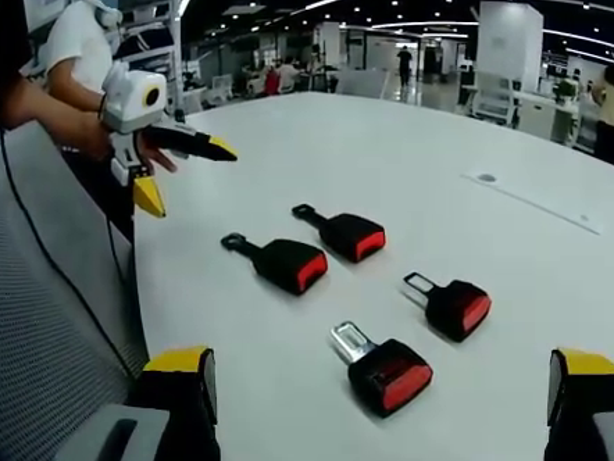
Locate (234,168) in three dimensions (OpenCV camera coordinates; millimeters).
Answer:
(-177, -144, 679)

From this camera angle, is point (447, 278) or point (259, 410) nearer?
point (259, 410)

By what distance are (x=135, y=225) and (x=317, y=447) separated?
18.86 inches

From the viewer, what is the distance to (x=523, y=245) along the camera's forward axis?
0.33 meters

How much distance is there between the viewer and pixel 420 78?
5.51 meters

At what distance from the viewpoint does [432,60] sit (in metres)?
5.45

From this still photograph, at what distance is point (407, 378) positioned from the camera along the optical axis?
18.1 centimetres

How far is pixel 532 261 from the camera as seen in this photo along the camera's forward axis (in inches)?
11.73

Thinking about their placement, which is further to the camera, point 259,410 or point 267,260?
point 267,260

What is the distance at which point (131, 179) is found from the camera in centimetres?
28.3

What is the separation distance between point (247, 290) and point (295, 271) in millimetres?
66

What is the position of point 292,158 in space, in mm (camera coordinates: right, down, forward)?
(-38, -168, 684)

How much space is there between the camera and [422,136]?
32.05 inches

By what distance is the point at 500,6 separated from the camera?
3119 millimetres

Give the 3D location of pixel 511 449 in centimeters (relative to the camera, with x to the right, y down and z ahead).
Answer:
(13.3, 16.1, 12.7)

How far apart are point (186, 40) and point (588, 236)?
7900 millimetres

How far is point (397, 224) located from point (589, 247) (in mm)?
320

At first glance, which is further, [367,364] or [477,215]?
[477,215]

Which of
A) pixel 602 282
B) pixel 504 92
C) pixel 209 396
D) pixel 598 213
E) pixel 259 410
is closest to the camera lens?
pixel 209 396

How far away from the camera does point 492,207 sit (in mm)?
430

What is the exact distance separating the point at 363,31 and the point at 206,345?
7620 millimetres

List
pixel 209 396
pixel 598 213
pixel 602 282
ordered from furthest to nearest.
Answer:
pixel 598 213 > pixel 602 282 > pixel 209 396

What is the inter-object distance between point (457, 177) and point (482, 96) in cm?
381.9
